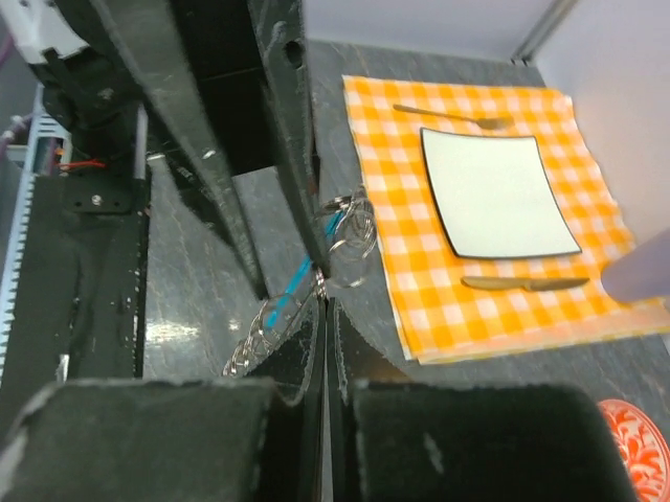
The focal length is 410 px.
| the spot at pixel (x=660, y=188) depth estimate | 62 cm. |
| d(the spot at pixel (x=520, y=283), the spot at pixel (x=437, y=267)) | 13 cm. |
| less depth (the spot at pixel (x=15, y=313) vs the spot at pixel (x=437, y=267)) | The spot at pixel (x=15, y=313). |
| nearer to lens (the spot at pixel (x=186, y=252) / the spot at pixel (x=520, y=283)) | The spot at pixel (x=186, y=252). |
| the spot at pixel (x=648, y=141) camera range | 64 cm. |
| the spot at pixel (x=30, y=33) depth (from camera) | 35 cm. |
